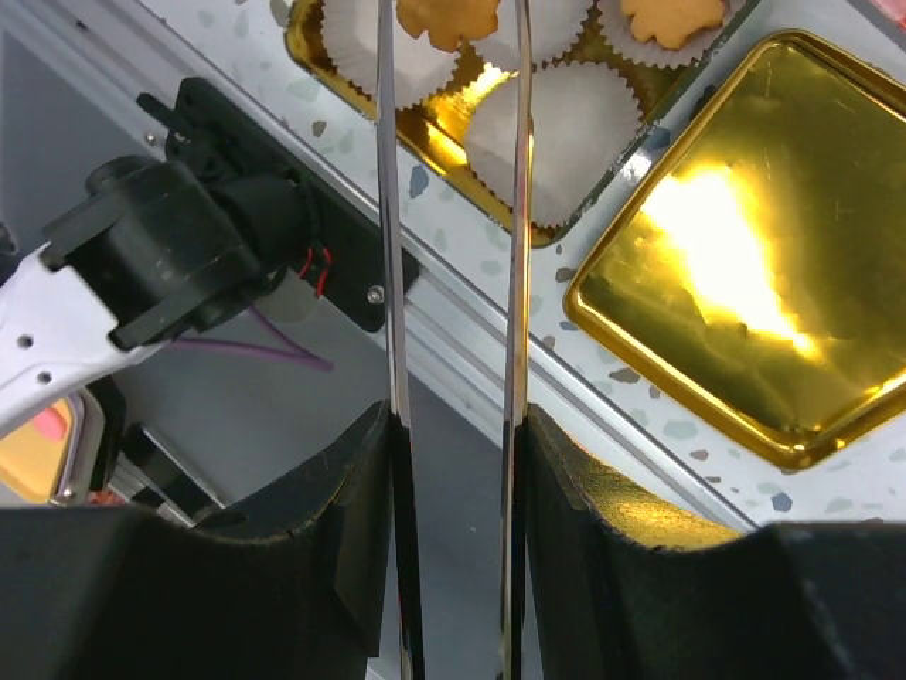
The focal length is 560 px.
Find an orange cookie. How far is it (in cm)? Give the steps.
Location: (671, 21)
Edges: (632, 24), (719, 24)
Size in the image = 719 - 632 = 87 px
Real size ≈ 3.5 cm
Distance = focal length × real size / size in the image = 560 × 3.5 / 87 = 22.5 cm
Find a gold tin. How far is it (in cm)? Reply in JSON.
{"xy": [743, 282], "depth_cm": 29.3}
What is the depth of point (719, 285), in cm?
29.8
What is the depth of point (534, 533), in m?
0.121
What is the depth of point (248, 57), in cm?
34.3
